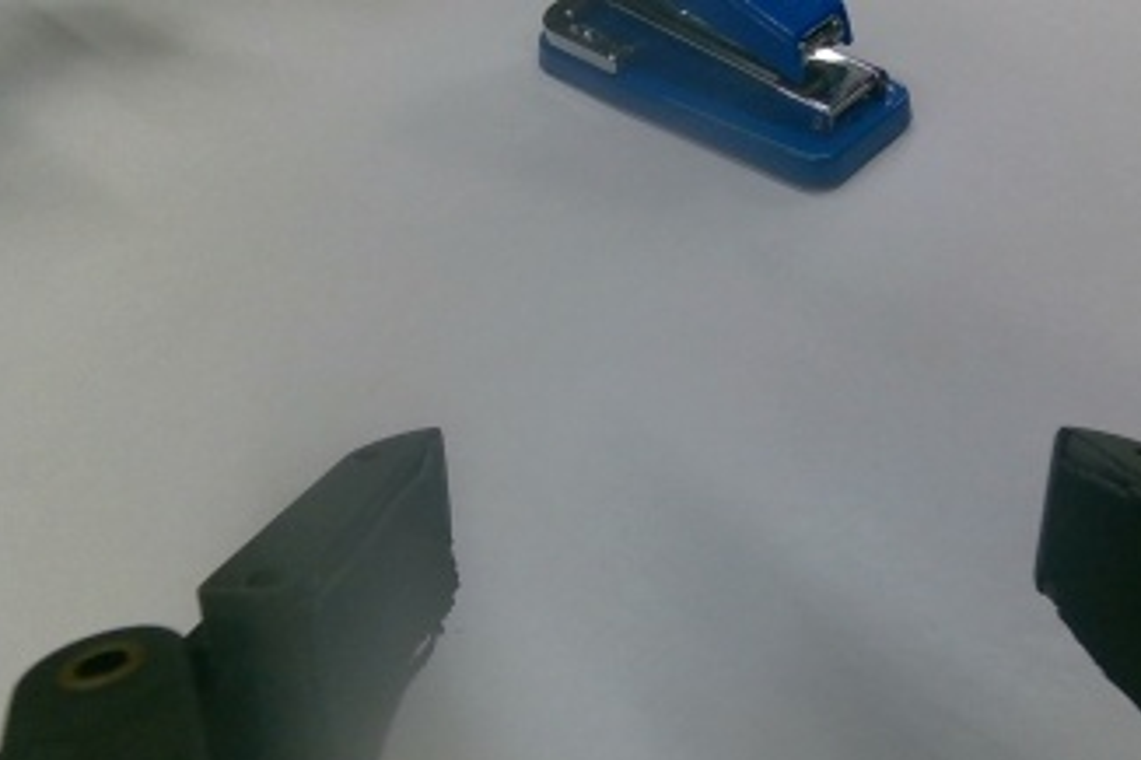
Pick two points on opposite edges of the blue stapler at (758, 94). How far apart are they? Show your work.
True size: about 10.1 cm
Endpoints: (593, 94), (904, 94)
Size in the image = 904 - 593 = 311 px
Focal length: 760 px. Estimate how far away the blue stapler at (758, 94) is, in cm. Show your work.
Distance = focal length * true size / size in the image = 760 * 10.1 / 311 = 24.7 cm
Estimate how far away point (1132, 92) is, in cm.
23.1
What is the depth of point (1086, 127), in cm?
22.4
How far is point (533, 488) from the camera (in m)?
0.17
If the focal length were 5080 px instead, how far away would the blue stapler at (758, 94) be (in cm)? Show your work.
Distance = focal length * true size / size in the image = 5080 * 10.1 / 311 = 165.0 cm
